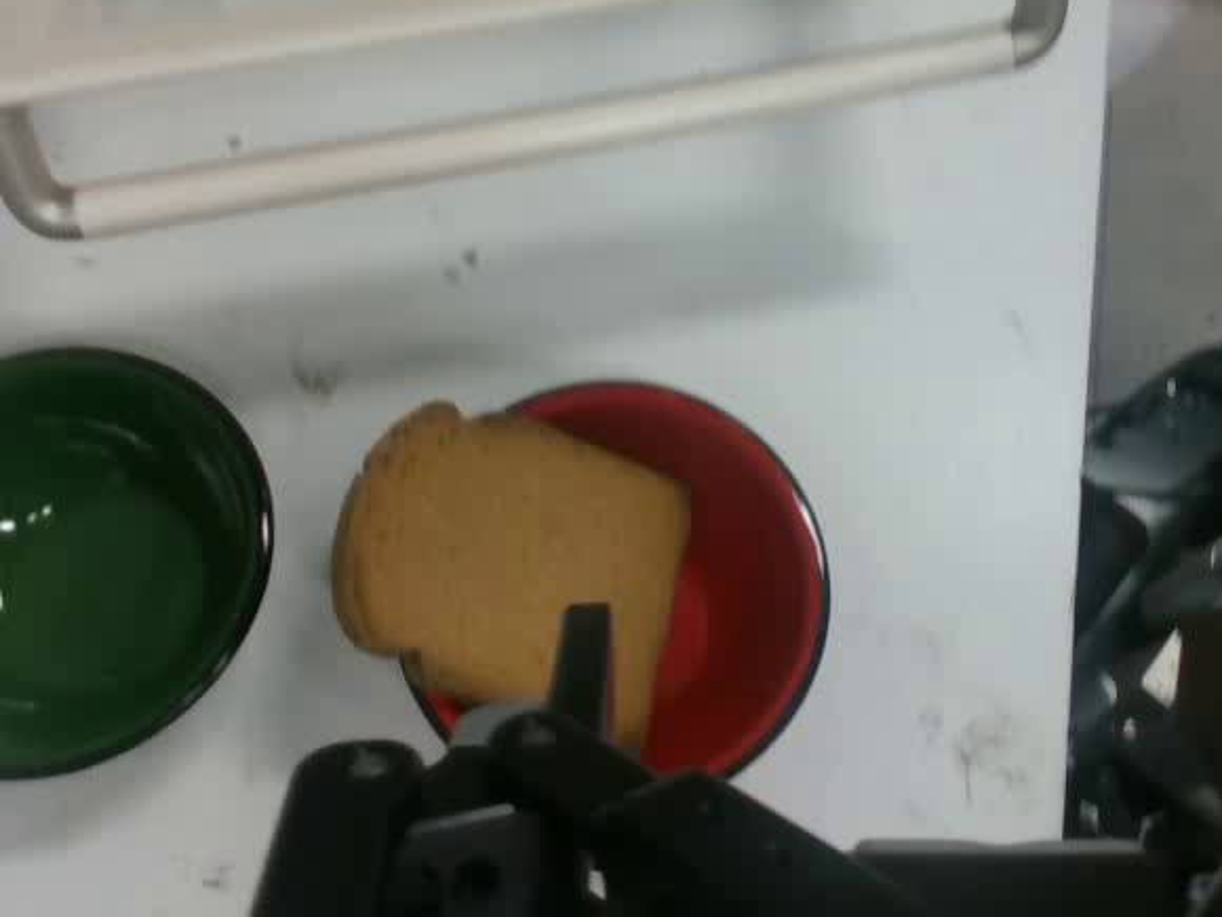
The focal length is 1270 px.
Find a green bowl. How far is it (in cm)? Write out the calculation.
Pixel: (114, 561)
Edges: (136, 357), (136, 745)
Size in the image = 745 - 357 = 388 px
Actual size ≈ 14.5 cm
Distance from the camera = focal length · actual size / size in the image = 1270 · 14.5 / 388 = 47.5 cm
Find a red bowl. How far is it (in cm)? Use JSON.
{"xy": [749, 591], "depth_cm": 51.9}
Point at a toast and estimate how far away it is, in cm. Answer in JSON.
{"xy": [508, 578], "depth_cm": 46.5}
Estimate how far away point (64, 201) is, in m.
0.44
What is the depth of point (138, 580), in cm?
51.2
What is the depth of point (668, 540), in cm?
50.2
